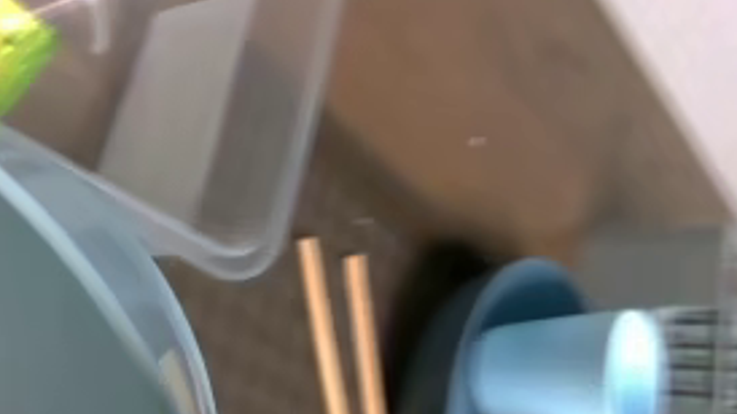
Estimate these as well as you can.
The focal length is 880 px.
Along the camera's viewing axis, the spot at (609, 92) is 746 mm out.
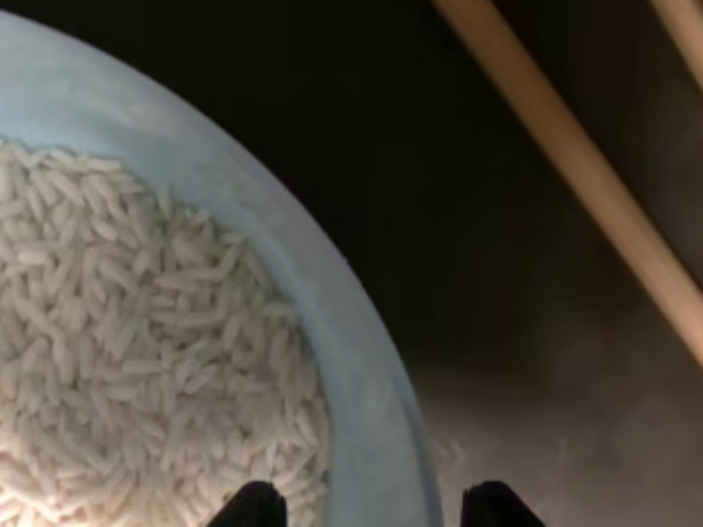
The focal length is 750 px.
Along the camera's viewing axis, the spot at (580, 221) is 122 mm out.
